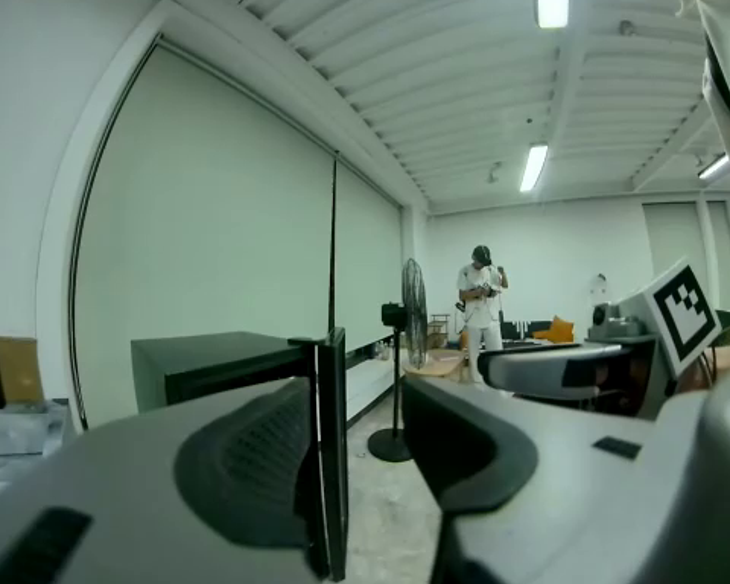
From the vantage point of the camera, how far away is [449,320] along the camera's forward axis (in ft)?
12.720

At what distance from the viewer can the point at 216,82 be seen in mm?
907

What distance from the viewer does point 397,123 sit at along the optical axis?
1.974 meters

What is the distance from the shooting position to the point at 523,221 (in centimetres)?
332.7

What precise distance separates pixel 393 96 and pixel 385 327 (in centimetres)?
253.6

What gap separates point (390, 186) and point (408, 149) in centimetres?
52.5

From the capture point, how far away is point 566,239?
3001 mm

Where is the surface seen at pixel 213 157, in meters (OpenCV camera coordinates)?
(-0.860, -0.749, 1.010)

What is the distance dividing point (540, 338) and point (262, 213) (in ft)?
13.115

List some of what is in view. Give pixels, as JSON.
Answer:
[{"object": "person", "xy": [482, 300]}]

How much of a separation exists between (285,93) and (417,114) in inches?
50.74

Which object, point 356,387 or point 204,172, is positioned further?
point 356,387

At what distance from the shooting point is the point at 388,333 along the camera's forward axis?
2996 millimetres

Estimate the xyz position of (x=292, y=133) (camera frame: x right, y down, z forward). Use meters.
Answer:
(-0.571, -1.257, 1.509)

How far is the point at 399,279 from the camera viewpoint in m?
3.340

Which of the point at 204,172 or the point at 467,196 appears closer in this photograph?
the point at 204,172

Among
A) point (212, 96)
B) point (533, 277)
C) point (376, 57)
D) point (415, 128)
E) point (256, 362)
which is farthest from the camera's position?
point (533, 277)

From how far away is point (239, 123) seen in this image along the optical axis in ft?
3.639
